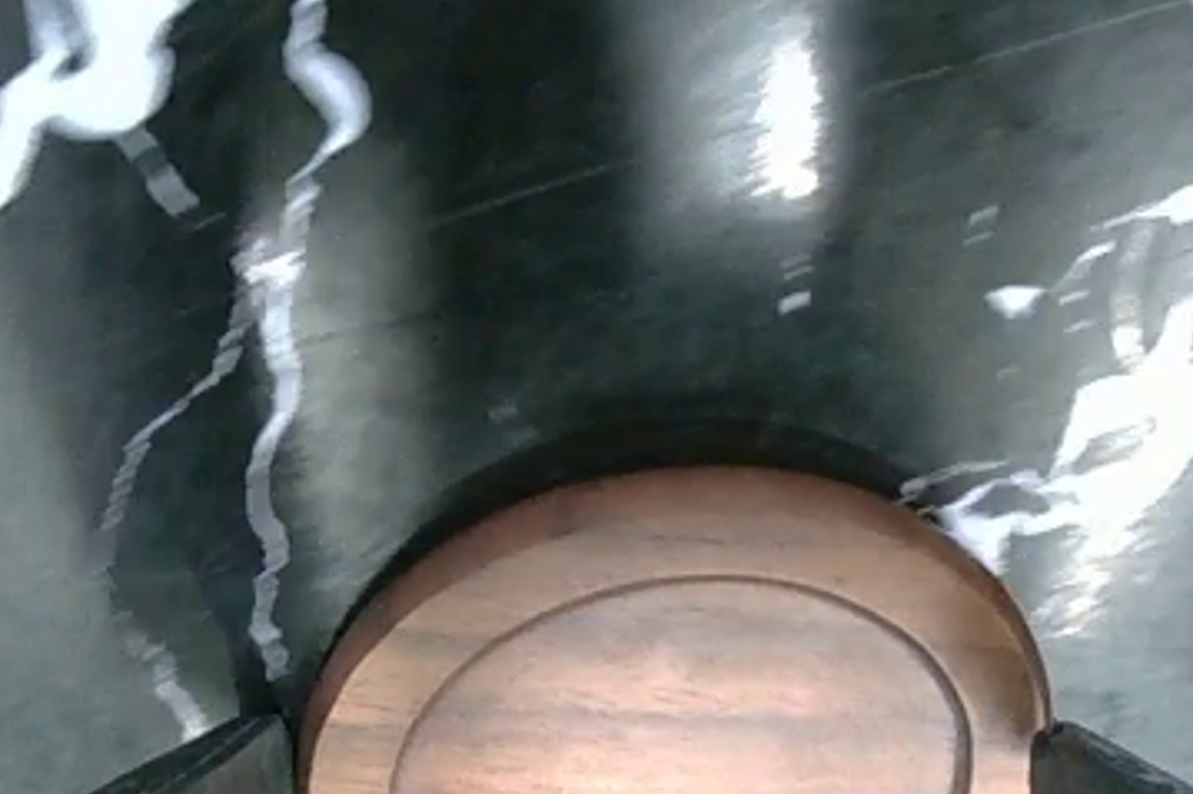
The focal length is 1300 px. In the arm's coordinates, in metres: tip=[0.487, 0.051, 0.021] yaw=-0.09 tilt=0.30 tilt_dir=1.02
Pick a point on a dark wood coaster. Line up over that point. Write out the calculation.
Dark wood coaster: pixel (669, 755)
Where the gripper would land: (652, 738)
Gap right in the picture ≈ 0.002 m
Gap up in the picture ≈ -0.002 m
Picture right, in the arm's axes = (cos(yaw), sin(yaw)) = (cos(-0.09), sin(-0.09)) = (0.996, -0.090)
Picture up, in the arm's axes = (-sin(yaw), cos(yaw)) = (0.090, 0.996)
Move = gap right · picture right + gap up · picture up = 0.002 · (0.996, -0.090) + (-0.002) · (0.090, 0.996) = (0.002, -0.002) m
Target = tip + move = (0.487, 0.051) + (0.002, -0.002) = (0.489, 0.049) m
Distance to move = √(0.002² + (-0.002)²) = 0.003 m
Lined up already (within 0.02 m)? 0.003 < 0.02, so yes
